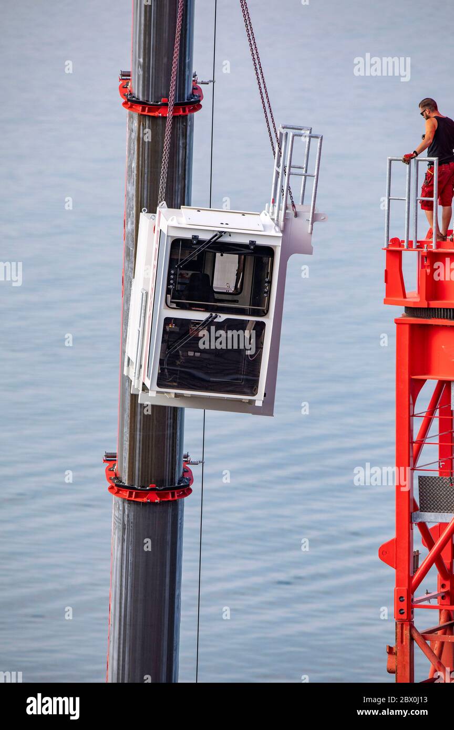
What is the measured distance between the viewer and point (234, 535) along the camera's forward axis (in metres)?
25.4

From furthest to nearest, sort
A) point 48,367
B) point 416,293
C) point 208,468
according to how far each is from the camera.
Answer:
point 48,367, point 208,468, point 416,293

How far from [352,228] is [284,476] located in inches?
586

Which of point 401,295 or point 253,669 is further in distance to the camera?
point 253,669

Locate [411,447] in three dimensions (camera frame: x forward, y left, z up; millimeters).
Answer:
(14633, -2218, -987)

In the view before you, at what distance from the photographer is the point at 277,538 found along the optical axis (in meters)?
25.4

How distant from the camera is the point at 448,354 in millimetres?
14531

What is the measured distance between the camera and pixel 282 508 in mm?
26547

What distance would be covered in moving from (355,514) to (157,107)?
44.6 ft

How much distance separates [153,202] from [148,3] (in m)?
2.39

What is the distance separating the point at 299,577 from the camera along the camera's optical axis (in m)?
23.9

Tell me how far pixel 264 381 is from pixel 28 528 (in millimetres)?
14103

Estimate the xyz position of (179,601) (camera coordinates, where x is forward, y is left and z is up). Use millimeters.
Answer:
(16406, 633, -3187)

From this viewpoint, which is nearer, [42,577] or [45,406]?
[42,577]

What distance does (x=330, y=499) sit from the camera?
26938 mm

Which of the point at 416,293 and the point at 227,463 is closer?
the point at 416,293

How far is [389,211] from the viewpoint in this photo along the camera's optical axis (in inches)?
561

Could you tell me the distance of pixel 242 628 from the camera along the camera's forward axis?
22.1 m

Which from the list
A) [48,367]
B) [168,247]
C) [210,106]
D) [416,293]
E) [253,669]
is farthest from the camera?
[210,106]

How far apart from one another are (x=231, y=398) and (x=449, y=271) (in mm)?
3387

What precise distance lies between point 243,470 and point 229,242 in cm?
1638

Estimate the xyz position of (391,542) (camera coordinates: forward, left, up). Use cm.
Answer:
(1477, -200, -216)

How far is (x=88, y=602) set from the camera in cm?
2291
